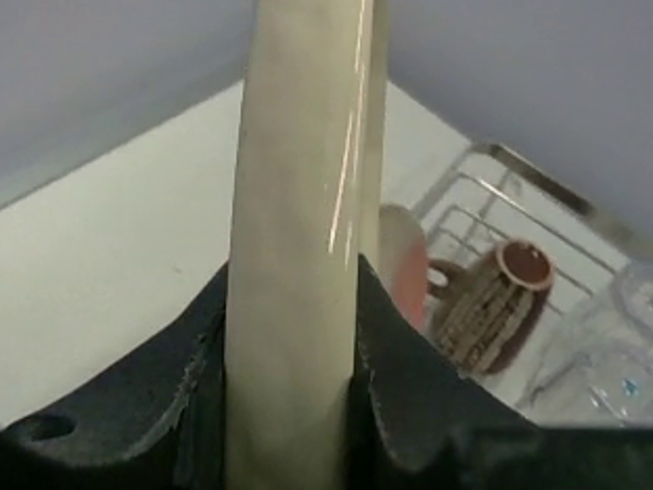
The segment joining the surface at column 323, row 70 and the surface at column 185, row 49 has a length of 60.8cm.
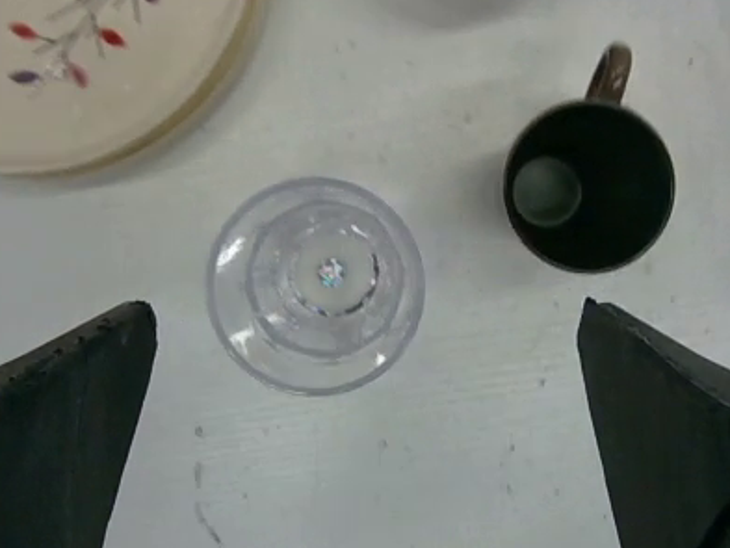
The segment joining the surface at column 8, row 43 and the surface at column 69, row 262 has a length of 10.9cm.
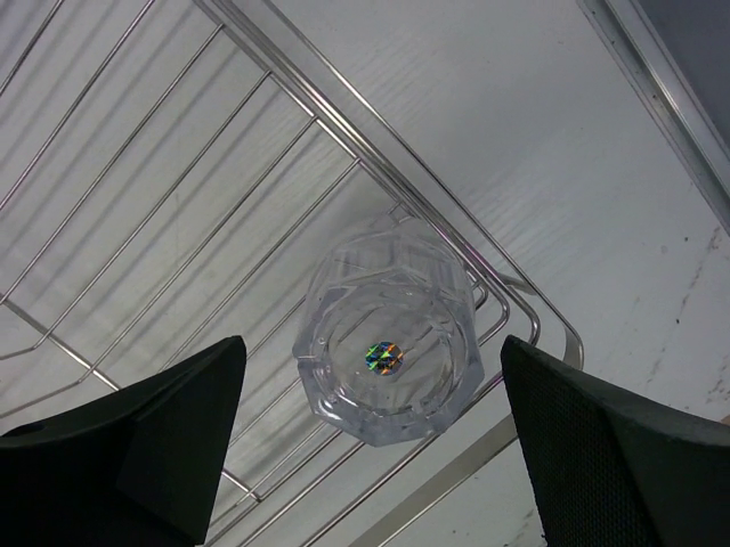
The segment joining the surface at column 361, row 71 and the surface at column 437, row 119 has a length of 4.7cm.
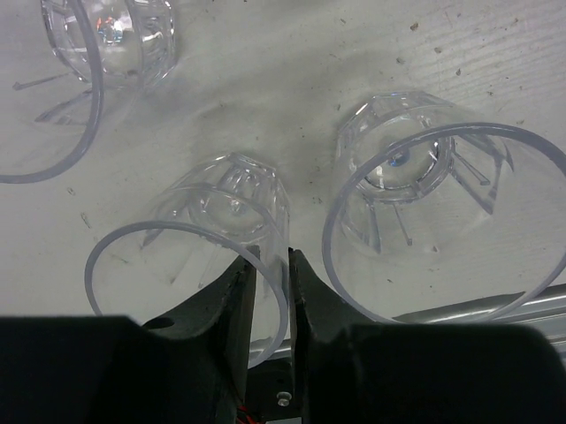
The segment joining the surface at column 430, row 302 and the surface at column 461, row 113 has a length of 13.6cm.
